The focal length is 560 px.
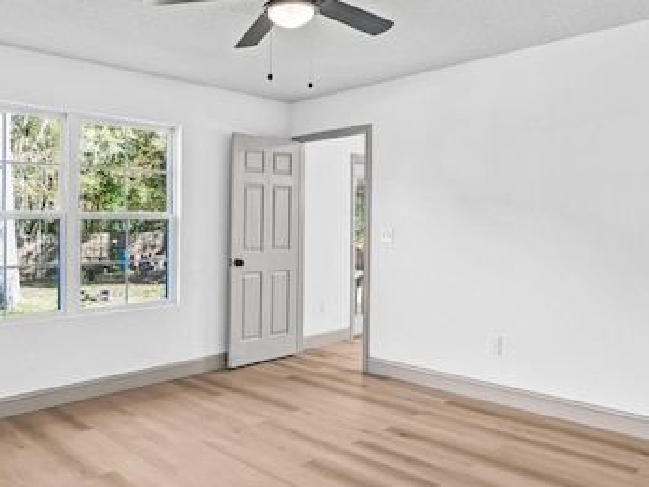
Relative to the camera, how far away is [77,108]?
4.08 m

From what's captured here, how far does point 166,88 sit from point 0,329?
92.3 inches

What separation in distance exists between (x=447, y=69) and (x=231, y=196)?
2.13 m

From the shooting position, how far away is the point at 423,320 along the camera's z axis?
4.83 metres

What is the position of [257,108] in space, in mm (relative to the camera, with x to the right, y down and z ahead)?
(-680, -1340, 5498)

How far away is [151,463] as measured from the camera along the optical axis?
307 centimetres

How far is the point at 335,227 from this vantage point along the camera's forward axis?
6375mm

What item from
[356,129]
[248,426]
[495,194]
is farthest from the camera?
[356,129]

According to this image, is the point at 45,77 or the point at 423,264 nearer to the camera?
the point at 45,77

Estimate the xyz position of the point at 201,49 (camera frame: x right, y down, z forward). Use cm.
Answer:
(-89, -140, 394)

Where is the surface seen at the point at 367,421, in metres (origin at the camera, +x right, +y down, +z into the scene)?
(0.27, 1.21, 3.91)

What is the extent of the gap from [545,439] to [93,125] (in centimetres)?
390

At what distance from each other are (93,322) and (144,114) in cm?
175

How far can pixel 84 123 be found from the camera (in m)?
4.20

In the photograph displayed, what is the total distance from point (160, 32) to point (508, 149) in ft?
8.65

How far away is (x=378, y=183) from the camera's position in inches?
201

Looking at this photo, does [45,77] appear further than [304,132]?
No

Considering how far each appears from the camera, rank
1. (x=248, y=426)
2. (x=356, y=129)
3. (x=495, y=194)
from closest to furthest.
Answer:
(x=248, y=426), (x=495, y=194), (x=356, y=129)

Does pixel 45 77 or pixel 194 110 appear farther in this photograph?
pixel 194 110

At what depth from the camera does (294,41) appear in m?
3.86

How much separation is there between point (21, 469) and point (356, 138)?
15.8ft

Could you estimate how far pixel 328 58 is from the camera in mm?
4278

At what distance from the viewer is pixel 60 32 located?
3.49 meters
